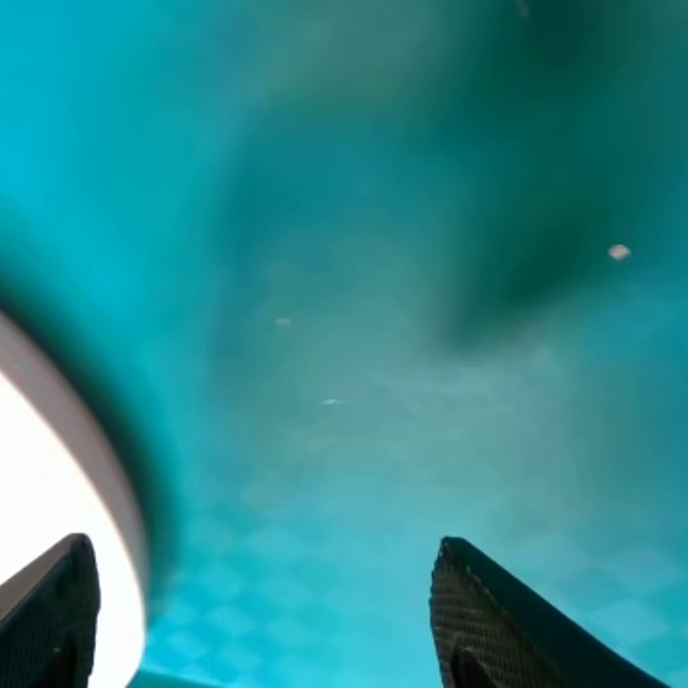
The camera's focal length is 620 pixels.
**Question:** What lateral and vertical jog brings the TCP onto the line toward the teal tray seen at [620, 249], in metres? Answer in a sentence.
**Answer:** Before approaching the teal tray seen at [620, 249], the arm must first move 0.057 meters right and 0.044 meters up.

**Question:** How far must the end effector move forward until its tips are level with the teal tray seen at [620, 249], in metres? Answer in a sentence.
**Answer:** The fingertips would draw even with the teal tray seen at [620, 249] after a forward move of 0.024 meters.

